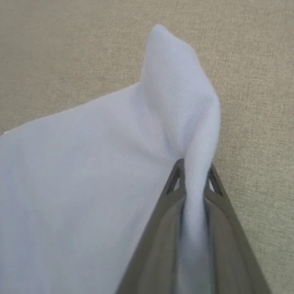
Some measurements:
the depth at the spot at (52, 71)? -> 25.6cm
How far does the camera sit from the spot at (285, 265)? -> 12.1cm
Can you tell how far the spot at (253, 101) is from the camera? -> 15.6cm
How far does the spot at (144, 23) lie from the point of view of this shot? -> 22.9cm
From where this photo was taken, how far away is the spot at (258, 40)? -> 17.1cm
